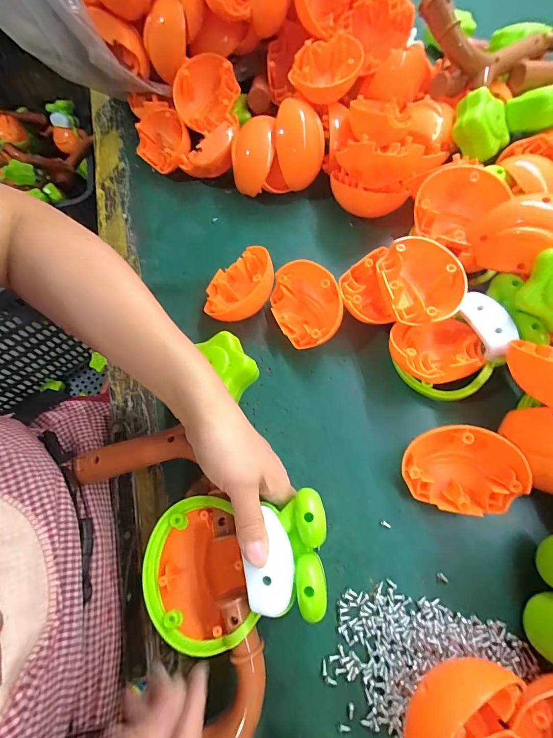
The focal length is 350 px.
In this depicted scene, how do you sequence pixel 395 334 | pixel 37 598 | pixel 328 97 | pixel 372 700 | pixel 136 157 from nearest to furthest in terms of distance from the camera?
1. pixel 37 598
2. pixel 372 700
3. pixel 395 334
4. pixel 328 97
5. pixel 136 157

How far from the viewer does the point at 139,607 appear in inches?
10.95

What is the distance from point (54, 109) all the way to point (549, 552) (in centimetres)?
132.1

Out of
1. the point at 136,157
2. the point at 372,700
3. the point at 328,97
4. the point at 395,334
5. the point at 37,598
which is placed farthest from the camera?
the point at 136,157

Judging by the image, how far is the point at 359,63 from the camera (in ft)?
1.311

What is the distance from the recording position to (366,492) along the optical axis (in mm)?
311

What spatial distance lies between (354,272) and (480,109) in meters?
0.231

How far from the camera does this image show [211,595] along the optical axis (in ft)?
0.876

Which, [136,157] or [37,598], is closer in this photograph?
[37,598]

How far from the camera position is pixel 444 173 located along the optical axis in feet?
1.105

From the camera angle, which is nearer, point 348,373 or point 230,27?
point 348,373

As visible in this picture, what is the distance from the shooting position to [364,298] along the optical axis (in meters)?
0.380

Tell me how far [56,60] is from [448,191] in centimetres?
47.8

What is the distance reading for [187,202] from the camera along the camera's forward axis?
17.96 inches

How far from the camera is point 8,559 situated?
218 mm

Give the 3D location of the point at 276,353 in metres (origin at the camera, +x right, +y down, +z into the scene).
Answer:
(0.000, -0.016, 0.369)

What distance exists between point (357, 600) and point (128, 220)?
484 mm

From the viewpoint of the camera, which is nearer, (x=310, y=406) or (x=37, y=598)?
(x=37, y=598)

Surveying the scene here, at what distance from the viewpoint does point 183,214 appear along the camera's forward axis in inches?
17.60

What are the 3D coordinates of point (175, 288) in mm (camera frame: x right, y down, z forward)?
(-116, -92, 401)

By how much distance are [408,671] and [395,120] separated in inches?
19.56

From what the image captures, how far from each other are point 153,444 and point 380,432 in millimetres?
210

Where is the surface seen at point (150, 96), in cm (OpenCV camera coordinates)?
(-16.6, -36.0, 46.1)
